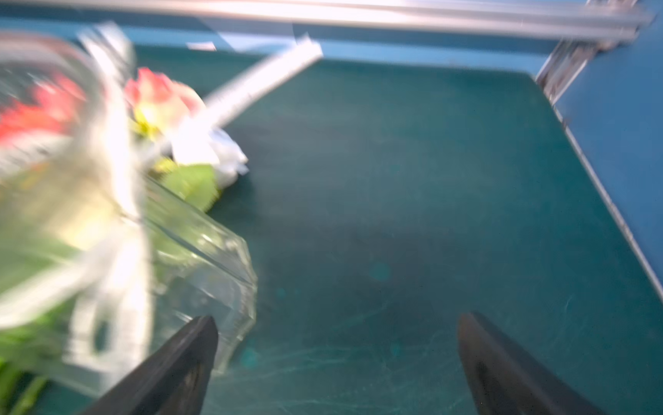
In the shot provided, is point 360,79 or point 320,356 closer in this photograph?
point 320,356

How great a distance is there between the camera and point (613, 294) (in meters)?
0.231

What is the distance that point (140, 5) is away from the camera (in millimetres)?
353

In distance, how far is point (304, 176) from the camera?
0.935 feet

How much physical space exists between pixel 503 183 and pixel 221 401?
1.058 feet

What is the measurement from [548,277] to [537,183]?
0.103 meters

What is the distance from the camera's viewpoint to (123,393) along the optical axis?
70mm

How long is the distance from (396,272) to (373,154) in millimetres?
130

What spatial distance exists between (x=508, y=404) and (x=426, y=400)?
5.41 inches

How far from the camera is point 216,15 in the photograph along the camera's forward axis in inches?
13.96

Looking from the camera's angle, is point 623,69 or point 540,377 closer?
point 540,377

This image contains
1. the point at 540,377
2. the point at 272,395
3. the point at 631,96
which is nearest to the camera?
the point at 540,377

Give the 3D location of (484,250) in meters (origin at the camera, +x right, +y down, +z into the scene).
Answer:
(0.145, 0.037, 0.248)

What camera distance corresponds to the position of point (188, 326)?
9.5cm

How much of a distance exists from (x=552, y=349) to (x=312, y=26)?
0.451 m

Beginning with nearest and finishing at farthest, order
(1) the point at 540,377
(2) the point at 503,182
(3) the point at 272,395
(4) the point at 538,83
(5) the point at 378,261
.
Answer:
(1) the point at 540,377 → (3) the point at 272,395 → (5) the point at 378,261 → (2) the point at 503,182 → (4) the point at 538,83

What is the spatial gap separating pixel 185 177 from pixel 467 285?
0.846 ft

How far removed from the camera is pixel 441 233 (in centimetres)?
25.6

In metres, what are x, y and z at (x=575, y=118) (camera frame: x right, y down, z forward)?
(0.368, -0.125, 0.378)

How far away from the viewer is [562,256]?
0.808 ft

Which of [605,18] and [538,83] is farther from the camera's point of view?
[538,83]

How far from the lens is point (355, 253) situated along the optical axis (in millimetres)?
244

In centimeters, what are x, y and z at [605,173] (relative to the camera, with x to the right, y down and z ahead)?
(34.9, -4.1, 32.4)
